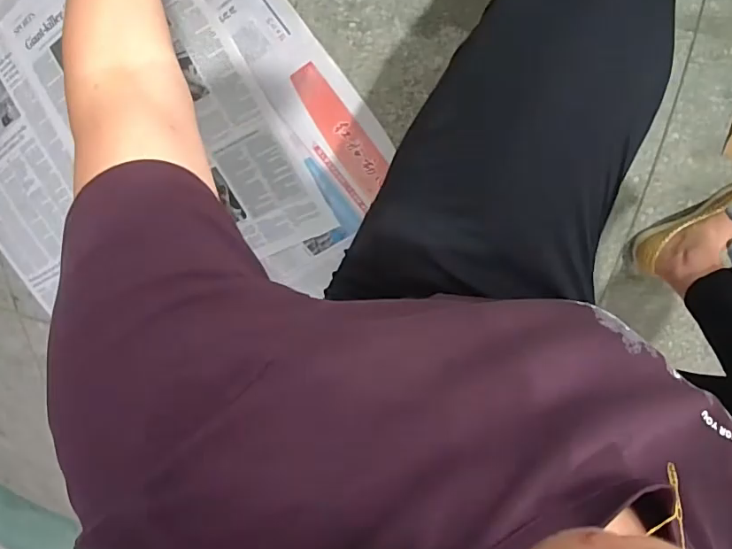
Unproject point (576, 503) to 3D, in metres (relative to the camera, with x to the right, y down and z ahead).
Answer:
(0.077, 0.089, 0.184)

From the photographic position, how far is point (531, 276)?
40.3 centimetres

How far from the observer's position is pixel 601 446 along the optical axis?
0.210 m

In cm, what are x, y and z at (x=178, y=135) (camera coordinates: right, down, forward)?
(-10.1, -7.2, 27.2)

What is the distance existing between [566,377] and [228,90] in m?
0.603

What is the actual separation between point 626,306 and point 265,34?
0.679m

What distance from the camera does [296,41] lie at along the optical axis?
633 millimetres

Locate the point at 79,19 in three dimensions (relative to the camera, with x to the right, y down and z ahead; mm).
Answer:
(-192, -159, 292)

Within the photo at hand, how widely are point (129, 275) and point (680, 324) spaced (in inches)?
35.42

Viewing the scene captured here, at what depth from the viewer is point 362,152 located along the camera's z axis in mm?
712

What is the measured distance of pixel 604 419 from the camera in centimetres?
21.9

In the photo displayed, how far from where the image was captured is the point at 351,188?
2.445 ft

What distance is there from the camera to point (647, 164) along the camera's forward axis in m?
0.671

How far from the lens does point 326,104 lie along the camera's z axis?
681mm

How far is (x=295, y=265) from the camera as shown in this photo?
839 mm

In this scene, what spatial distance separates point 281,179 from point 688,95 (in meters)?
0.575
